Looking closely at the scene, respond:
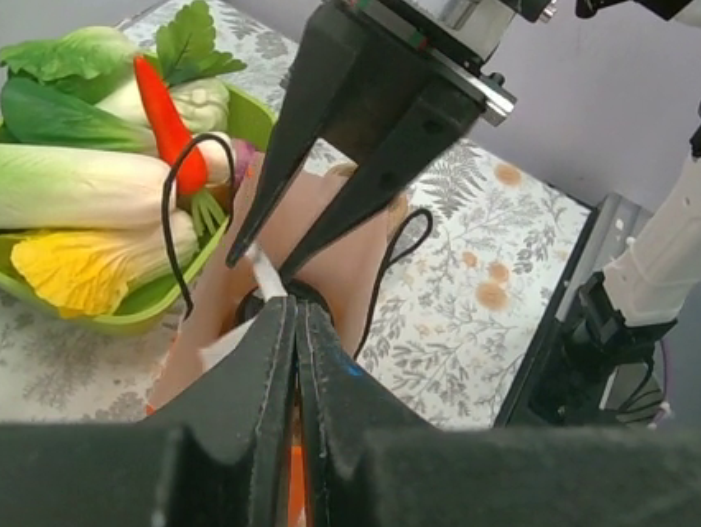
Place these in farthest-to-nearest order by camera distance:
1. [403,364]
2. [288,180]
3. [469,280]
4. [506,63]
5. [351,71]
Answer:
[506,63] > [469,280] > [403,364] > [288,180] > [351,71]

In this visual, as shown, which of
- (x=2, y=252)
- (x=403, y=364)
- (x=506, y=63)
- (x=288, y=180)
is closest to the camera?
(x=288, y=180)

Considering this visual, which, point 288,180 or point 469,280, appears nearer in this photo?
point 288,180

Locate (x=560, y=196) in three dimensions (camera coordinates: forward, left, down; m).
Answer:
(0.933, -0.296, -0.095)

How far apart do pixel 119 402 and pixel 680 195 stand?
53.1 centimetres

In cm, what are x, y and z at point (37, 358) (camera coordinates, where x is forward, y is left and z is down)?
(62.0, 31.1, 9.4)

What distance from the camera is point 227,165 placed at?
2.254ft

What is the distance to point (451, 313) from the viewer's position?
77.3cm

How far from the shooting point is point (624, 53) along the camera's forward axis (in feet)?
2.66

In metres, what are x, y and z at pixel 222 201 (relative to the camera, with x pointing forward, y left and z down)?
(0.697, 0.140, -0.068)

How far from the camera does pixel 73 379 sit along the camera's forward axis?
0.62m

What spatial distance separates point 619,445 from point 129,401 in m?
0.64

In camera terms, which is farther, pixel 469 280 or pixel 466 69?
pixel 469 280

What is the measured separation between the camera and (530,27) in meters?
0.84

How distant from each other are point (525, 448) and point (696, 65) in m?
0.89

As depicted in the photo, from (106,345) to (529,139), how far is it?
2.123ft

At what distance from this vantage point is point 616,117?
2.869 ft

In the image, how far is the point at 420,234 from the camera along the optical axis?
0.83 metres

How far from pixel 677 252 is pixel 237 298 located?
14.72 inches

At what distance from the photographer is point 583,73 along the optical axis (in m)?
0.85

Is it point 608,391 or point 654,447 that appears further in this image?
point 608,391

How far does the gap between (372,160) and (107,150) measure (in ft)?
1.50

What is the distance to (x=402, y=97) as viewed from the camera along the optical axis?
9.30 inches
